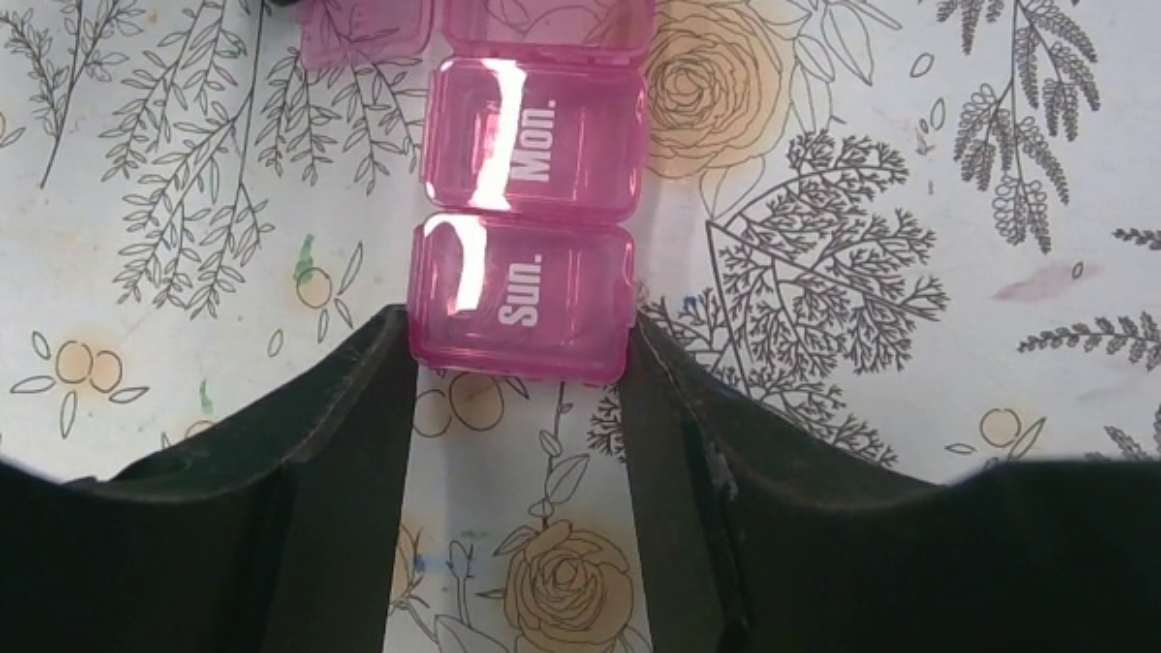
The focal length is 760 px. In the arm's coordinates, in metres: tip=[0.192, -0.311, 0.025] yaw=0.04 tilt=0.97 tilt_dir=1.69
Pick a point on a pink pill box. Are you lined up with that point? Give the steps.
Pink pill box: pixel (512, 295)
Going straight down, the gripper lands at: (518, 327)
Offset right in the picture ≈ 0.001 m
Offset up in the picture ≈ 0.006 m
Picture right, in the arm's axes = (cos(yaw), sin(yaw)) = (cos(0.04), sin(0.04)) = (0.999, 0.040)
Picture up, in the arm's axes = (-sin(yaw), cos(yaw)) = (-0.040, 0.999)
Move = offset right · picture right + offset up · picture up = 0.001 · (0.999, 0.040) + 0.006 · (-0.040, 0.999) = (0.001, 0.006) m
Goal = tip + move = (0.192, -0.311) + (0.001, 0.006) = (0.193, -0.305) m
Length of the move = √(0.001² + 0.006²) = 0.006 m
Lined up (within 0.02 m)? 0.006 < 0.02, so yes
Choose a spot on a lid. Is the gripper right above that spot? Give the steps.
Lid: pixel (371, 14)
Going straight down, the gripper lands at: (518, 327)
Offset right in the picture ≈ -0.033 m
Offset up in the picture ≈ 0.066 m
Picture right, in the arm's axes = (cos(yaw), sin(yaw)) = (cos(0.04), sin(0.04)) = (0.999, 0.040)
Picture up, in the arm's axes = (-sin(yaw), cos(yaw)) = (-0.040, 0.999)
Move = offset right · picture right + offset up · picture up = -0.033 · (0.999, 0.040) + 0.066 · (-0.040, 0.999) = (-0.036, 0.065) m
Goal = tip + move = (0.192, -0.311) + (-0.036, 0.065) = (0.156, -0.246) m
Length of the move = √((-0.036)² + 0.065²) = 0.074 m
Lined up (within 0.02 m)? 0.074 ≥ 0.02, so no
